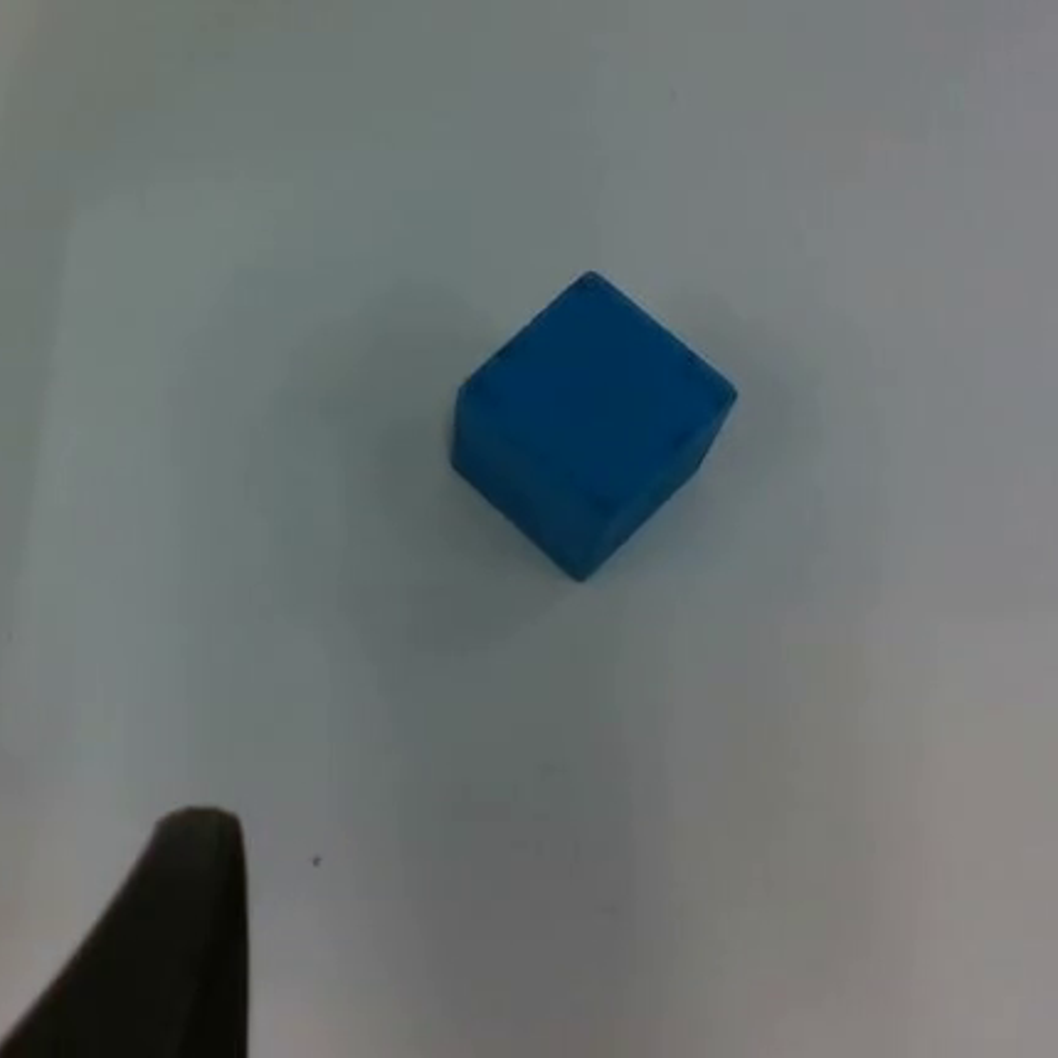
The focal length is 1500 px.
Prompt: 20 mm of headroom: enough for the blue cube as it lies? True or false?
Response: False.

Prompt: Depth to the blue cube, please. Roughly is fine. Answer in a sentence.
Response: The image puts the blue cube at a depth of 357 mm.

